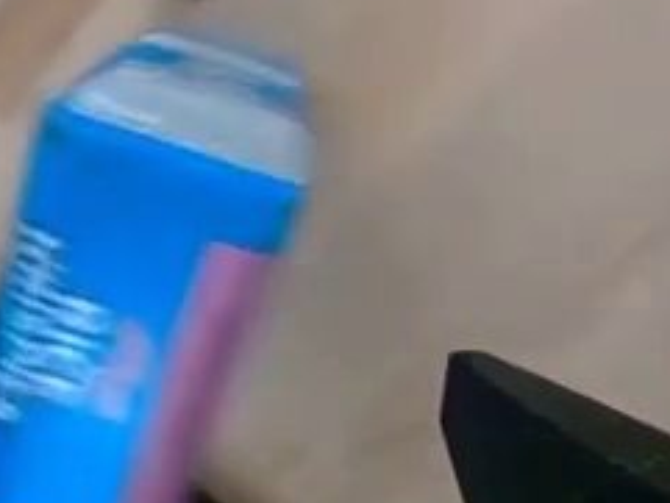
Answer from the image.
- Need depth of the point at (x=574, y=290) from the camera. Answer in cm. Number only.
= 27.4
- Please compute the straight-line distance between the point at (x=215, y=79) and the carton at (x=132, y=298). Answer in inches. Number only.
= 2.7
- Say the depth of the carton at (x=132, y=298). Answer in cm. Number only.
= 13.3
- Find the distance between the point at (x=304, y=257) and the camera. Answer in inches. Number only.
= 10.5
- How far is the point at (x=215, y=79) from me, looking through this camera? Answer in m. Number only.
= 0.187
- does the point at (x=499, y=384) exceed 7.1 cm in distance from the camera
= yes
